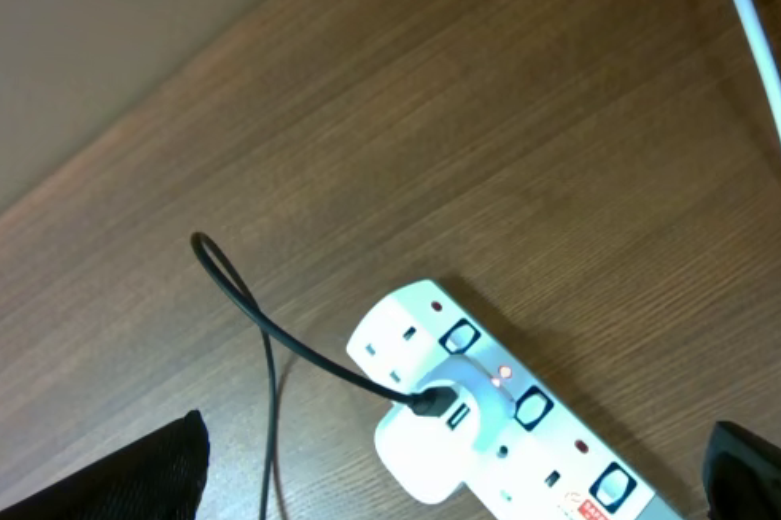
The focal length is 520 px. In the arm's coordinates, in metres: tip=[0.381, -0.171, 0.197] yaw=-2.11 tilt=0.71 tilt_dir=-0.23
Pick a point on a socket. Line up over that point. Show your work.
Socket: pixel (565, 450)
Where the gripper would land: (549, 407)
Offset right in the image ≈ 0.008 m
Offset up in the image ≈ -0.021 m
Image right, in the arm's axes = (cos(yaw), sin(yaw)) = (cos(-2.11), sin(-2.11)) = (-0.513, -0.858)
Image up, in the arm's axes = (-sin(yaw), cos(yaw)) = (0.858, -0.513)
Move = offset right · image right + offset up · image up = 0.008 · (-0.513, -0.858) + (-0.021) · (0.858, -0.513) = (-0.022, 0.004) m
Goal = tip + move = (0.381, -0.171) + (-0.022, 0.004) = (0.359, -0.167) m
Distance to move = √((-0.022)² + 0.004²) = 0.022 m
Already lined up (within 0.02 m)? 0.022 ≥ 0.02, so no
